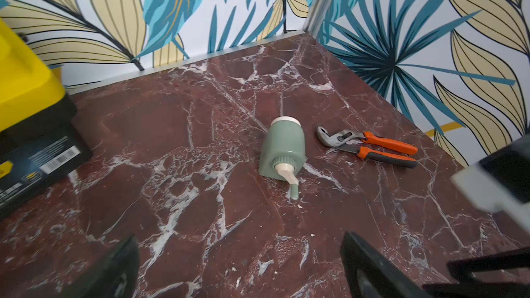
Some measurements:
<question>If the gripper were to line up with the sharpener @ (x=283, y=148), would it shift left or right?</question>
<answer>right</answer>
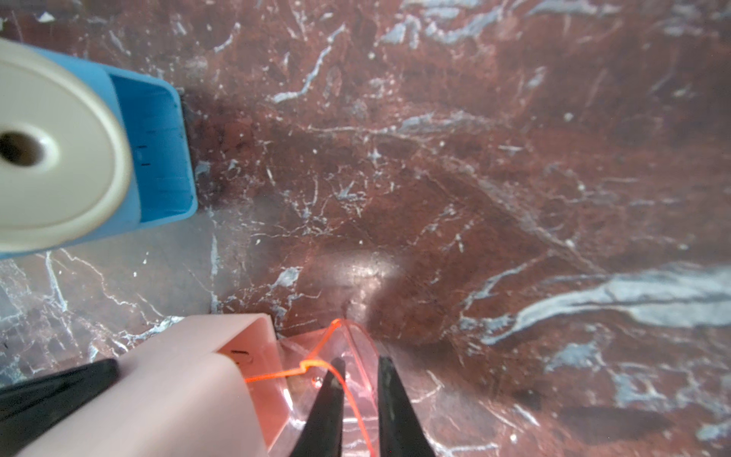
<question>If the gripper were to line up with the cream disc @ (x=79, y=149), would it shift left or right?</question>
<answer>left</answer>
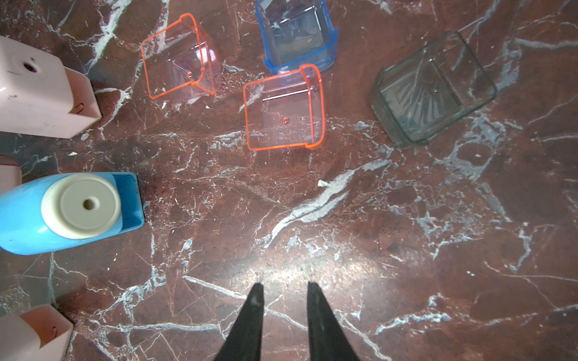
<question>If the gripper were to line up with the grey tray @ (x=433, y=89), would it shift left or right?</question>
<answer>right</answer>
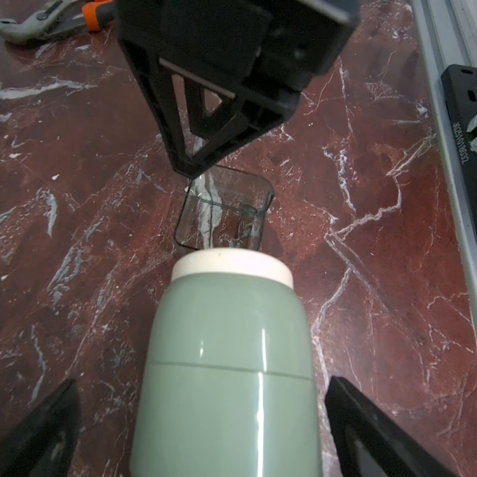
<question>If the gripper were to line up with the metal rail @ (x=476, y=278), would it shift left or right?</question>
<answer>right</answer>
